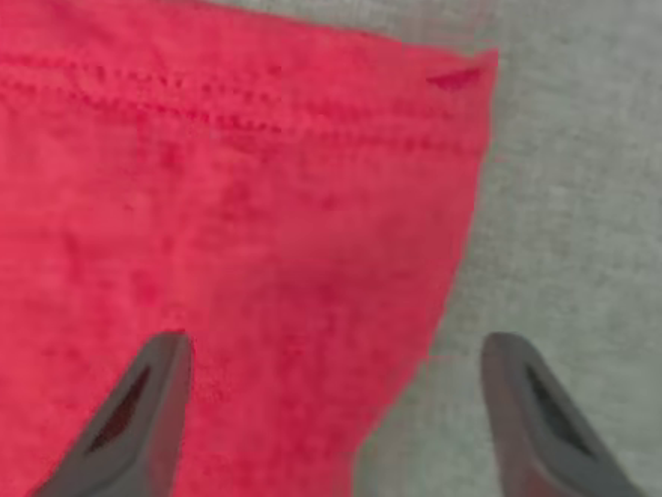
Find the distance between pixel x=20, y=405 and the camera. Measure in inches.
~5.6 inches
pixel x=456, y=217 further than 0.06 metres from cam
yes
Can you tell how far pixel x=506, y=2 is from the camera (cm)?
~15.1 centimetres
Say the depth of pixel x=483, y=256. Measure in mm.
~147 millimetres
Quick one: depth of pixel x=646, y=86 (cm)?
~15.0 centimetres
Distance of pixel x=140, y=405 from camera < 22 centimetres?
yes
